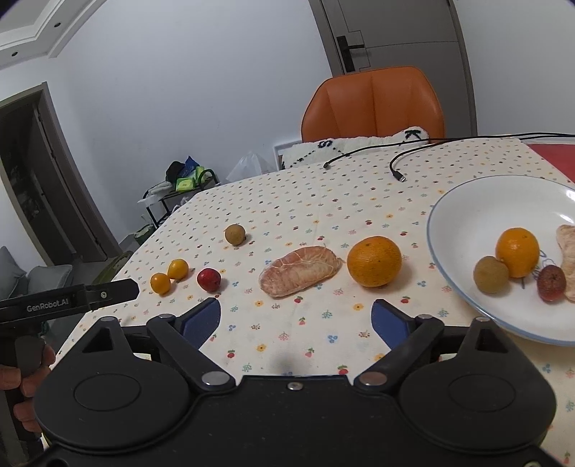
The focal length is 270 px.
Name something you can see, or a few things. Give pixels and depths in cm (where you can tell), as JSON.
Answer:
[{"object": "brownish-green fruit", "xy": [491, 274], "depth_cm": 14.6}, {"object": "white bowl", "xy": [464, 216], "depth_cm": 21.3}, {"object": "dark red fruit", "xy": [551, 282]}, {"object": "larger orange", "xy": [375, 260], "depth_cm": 19.3}, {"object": "longan", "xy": [234, 234], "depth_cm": 32.7}]

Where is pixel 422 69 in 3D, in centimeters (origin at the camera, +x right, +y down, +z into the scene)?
(76.9, -101.4, 125.5)

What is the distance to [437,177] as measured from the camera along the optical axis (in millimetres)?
330

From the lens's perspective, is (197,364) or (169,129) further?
(169,129)

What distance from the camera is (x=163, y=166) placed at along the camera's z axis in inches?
77.14

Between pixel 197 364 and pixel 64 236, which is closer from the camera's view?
pixel 197 364

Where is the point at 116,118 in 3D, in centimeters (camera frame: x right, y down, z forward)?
(-153.0, -101.6, 175.0)

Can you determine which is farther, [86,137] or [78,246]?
[78,246]

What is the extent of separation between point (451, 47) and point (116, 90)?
2.471 metres

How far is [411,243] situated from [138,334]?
9.25 inches

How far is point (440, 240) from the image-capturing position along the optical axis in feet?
0.608

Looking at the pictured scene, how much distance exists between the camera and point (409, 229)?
26.0 centimetres

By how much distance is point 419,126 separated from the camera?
66.9cm

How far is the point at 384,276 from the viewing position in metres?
0.194

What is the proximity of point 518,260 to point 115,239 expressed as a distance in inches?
117.41

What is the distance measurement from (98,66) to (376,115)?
2.337 m

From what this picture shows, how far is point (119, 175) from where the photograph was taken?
2.079m

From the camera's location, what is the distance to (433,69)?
4.046ft
